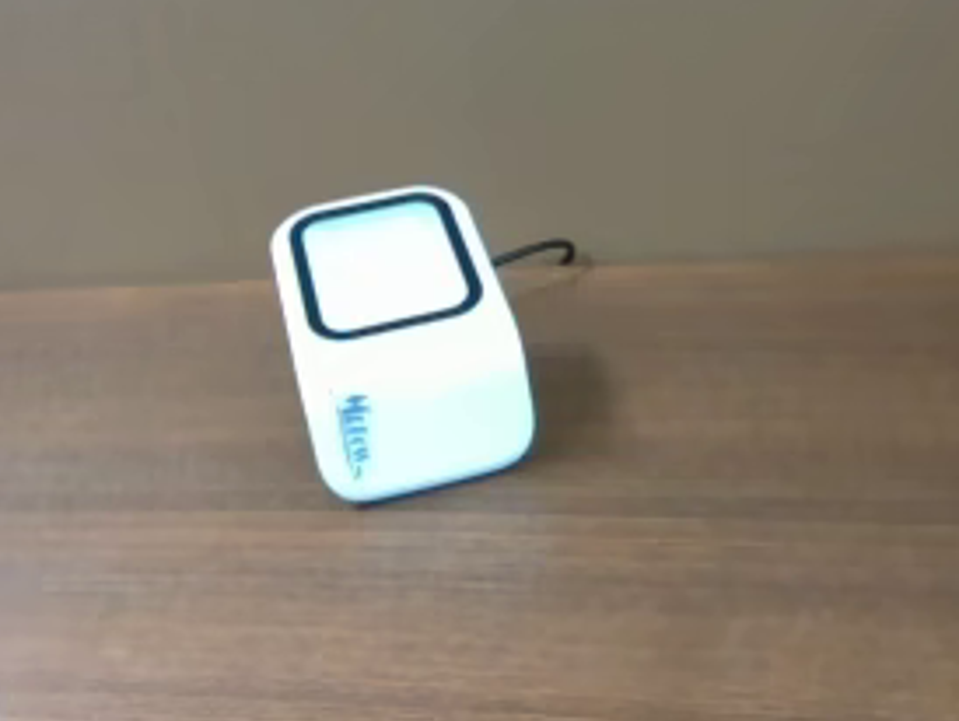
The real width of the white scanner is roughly 8.6 centimetres.
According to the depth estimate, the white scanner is 46.2 centimetres from the camera.
